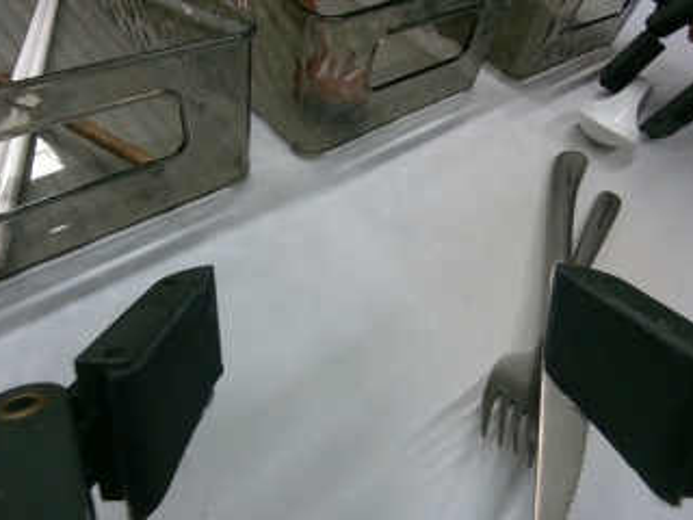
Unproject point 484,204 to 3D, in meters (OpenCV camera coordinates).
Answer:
(0.074, -0.030, 0.252)

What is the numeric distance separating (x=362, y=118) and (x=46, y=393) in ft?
0.72

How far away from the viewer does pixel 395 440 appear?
16.9 centimetres

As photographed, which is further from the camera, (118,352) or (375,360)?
(375,360)

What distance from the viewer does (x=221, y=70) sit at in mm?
178

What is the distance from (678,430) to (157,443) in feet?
0.26

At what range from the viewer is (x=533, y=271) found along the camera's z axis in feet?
0.75

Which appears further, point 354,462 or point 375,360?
point 375,360

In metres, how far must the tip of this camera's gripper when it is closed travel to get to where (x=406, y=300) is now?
0.10

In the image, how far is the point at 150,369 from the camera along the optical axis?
0.07m

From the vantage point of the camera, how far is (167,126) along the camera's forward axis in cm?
24.6

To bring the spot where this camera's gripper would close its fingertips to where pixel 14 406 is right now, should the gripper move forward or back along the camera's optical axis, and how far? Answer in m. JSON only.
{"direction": "back", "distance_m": 0.051}

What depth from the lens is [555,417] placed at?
0.17 metres

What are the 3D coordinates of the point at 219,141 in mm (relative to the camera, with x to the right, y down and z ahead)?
(-55, -51, 204)

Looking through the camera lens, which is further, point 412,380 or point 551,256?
point 551,256

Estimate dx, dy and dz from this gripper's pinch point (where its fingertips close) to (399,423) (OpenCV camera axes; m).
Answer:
(0.010, 0.053, 0.059)

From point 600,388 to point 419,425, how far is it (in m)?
0.10

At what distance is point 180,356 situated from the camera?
79 mm

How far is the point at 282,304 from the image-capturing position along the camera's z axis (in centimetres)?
19.5

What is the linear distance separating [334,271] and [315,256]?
0.038ft

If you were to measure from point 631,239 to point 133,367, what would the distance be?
26.6cm

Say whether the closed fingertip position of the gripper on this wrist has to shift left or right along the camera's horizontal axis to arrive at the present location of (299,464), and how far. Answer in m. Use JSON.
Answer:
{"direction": "left", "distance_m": 0.025}

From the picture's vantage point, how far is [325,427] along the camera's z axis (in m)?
0.17

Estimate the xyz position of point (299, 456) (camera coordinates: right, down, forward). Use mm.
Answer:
(-16, 67, 160)

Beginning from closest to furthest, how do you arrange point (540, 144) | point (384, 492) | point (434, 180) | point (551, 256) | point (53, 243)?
point (384, 492), point (53, 243), point (551, 256), point (434, 180), point (540, 144)

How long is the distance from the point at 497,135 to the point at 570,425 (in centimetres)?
18.7

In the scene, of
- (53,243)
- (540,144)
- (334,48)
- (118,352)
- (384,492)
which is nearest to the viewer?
(118,352)
